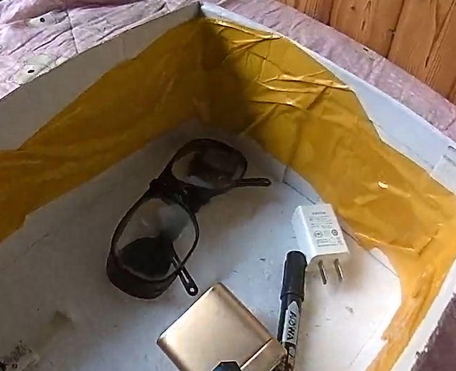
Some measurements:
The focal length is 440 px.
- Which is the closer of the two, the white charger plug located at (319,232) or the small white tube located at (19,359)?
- The small white tube, by the look of it.
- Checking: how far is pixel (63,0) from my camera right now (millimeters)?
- It's about 494 millimeters away.
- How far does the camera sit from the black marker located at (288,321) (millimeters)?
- The depth is 261 millimeters.
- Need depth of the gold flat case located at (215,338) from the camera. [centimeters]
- It's about 20.8 centimeters away.
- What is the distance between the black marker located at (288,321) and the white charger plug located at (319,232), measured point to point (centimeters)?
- 6.7 centimeters
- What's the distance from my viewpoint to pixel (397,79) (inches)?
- Pixel (397,79) sits about 19.0 inches away.
